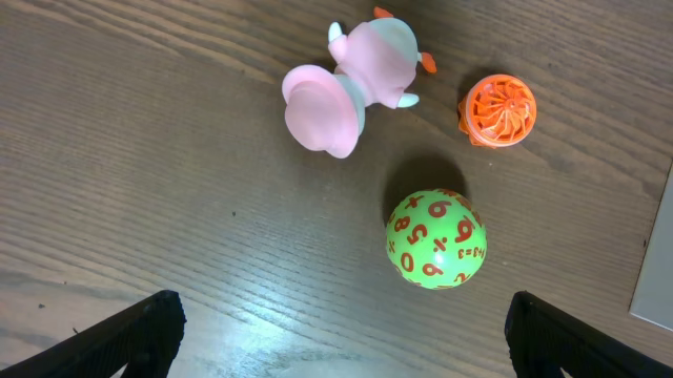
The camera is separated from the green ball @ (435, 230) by 20.2 cm.
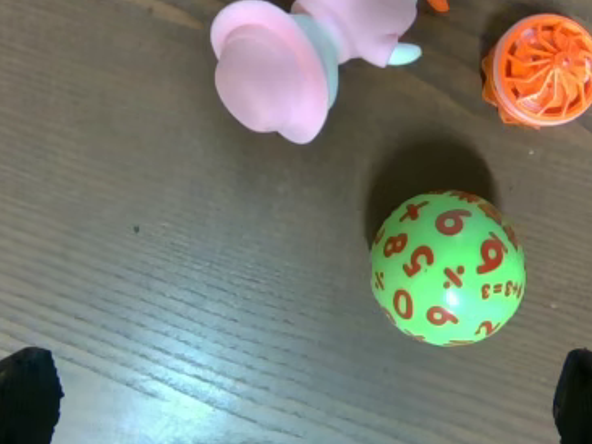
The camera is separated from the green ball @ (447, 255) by 20.2 cm.
